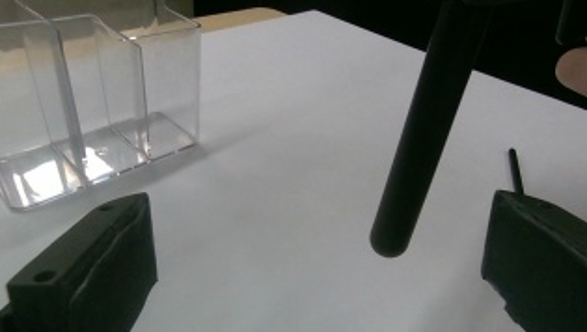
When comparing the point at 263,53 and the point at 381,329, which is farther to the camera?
the point at 263,53

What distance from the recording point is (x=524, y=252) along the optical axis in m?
0.084

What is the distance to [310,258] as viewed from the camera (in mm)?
222

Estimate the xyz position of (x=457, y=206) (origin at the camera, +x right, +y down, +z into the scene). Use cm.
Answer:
(11.3, 2.8, 28.1)

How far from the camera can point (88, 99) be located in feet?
0.692

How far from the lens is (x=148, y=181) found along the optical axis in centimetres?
25.2

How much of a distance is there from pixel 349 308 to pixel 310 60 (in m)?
0.316

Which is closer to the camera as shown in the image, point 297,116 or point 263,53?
point 297,116

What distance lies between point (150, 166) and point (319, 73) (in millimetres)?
226

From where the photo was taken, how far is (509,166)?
0.334 m

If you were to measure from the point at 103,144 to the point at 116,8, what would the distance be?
0.089 metres

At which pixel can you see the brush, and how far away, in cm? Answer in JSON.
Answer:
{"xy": [425, 122], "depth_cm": 9.8}

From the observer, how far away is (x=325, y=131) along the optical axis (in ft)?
1.101

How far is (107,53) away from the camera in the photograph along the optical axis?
0.676 ft

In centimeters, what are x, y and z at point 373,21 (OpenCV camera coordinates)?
(18.4, -33.4, 96.1)

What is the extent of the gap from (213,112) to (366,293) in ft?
0.643

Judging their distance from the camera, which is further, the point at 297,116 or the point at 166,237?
the point at 297,116

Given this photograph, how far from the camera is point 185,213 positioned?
0.772ft
